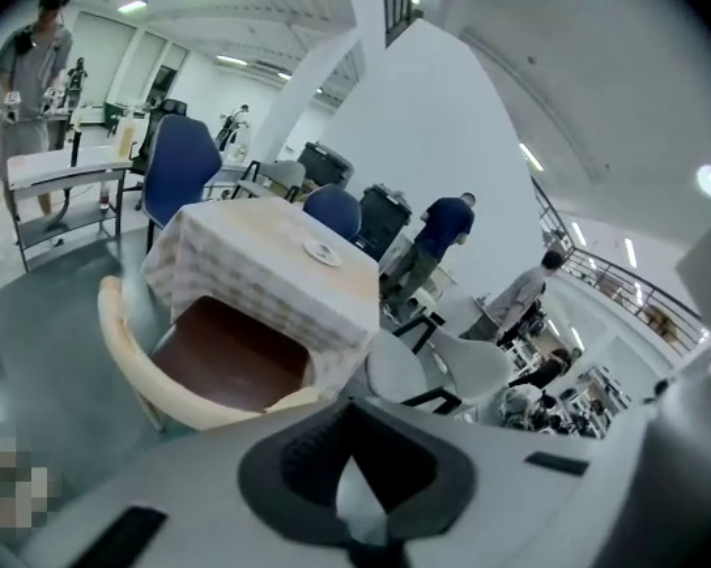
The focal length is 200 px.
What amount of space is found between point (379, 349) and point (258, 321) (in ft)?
1.699

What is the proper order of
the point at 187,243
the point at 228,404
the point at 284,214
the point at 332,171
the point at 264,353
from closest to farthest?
the point at 228,404 < the point at 187,243 < the point at 264,353 < the point at 284,214 < the point at 332,171

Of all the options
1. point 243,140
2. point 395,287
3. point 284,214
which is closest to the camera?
point 284,214

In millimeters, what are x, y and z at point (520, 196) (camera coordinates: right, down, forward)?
(2407, -1325, 2314)

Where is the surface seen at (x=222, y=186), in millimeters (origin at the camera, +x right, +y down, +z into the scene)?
(-1242, -956, 1572)

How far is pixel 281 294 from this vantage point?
44.9 centimetres

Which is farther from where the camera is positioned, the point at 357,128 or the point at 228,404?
the point at 357,128

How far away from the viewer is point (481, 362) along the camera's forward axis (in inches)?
30.57

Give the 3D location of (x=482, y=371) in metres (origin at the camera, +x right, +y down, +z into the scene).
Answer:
(0.564, 0.375, 0.732)

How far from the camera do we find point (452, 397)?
0.551 meters

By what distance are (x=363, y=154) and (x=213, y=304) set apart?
2654 millimetres

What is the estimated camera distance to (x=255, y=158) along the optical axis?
174.4 centimetres

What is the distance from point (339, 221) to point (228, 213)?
100.7cm

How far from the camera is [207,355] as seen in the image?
1.308 feet

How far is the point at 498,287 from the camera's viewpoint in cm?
285.0

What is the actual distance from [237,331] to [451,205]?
2.063m

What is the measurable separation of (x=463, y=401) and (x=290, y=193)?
1.752 metres

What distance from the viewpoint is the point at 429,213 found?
198.0 centimetres

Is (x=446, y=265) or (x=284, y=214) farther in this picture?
(x=446, y=265)

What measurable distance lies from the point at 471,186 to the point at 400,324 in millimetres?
2131

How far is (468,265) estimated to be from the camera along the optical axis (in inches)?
109.59

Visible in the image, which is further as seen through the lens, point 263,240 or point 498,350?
point 498,350

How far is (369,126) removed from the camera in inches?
88.99
